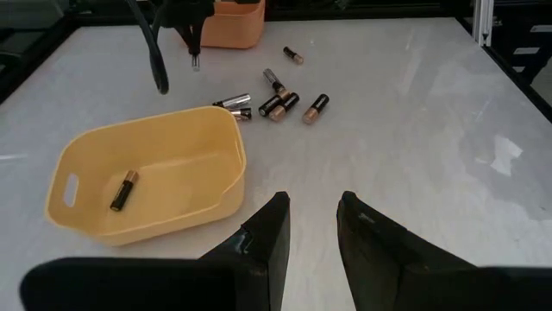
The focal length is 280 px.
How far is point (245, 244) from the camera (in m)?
0.065
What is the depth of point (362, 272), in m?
0.076
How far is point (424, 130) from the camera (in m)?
0.330
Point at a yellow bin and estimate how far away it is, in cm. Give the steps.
Position in the image: (147, 183)
Edge pixels: (130, 121), (159, 235)
Size in the image = sqrt((159 - 130)**2 + (235 - 121)**2) = 118 px
Real size ~ 11.0 cm
Depth = focal length * real size / size in the image = 280 * 11.0 / 118 = 26.1 cm
